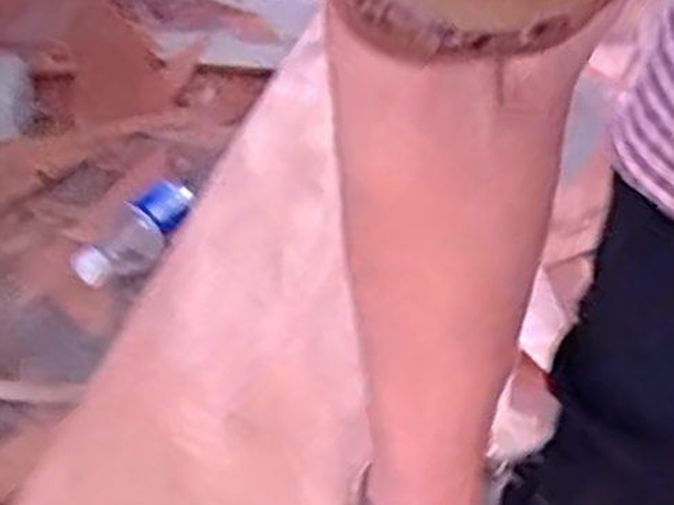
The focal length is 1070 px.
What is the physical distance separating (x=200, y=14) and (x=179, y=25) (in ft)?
0.132

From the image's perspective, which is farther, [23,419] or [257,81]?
[257,81]

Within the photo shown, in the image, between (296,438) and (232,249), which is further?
(232,249)

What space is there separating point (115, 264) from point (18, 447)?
21.9 cm

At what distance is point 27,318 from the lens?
38.38 inches

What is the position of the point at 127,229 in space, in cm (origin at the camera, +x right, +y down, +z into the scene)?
(-19.9, -2.2, 100.8)

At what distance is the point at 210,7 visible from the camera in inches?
52.34

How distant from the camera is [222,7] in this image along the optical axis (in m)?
1.337

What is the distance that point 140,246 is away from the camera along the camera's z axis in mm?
1014

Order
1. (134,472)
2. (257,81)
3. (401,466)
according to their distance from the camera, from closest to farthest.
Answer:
(401,466)
(134,472)
(257,81)

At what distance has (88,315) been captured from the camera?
97.8 cm

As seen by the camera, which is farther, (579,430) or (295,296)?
(295,296)

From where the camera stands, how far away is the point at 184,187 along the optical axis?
3.373 feet

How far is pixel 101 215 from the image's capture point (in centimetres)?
106.5

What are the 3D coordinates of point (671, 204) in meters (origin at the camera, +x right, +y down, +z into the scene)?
(0.148, -0.022, 0.491)

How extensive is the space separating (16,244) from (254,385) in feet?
1.008

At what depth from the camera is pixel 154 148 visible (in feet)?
3.746

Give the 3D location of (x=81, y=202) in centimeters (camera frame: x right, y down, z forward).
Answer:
(-26.1, -5.1, 107.8)

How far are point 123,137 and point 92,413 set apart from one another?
0.421 metres

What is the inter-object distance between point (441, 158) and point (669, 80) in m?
0.184

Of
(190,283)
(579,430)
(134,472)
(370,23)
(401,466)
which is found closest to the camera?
(370,23)

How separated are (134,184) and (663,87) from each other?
28.34 inches

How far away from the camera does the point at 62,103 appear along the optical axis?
1180 millimetres
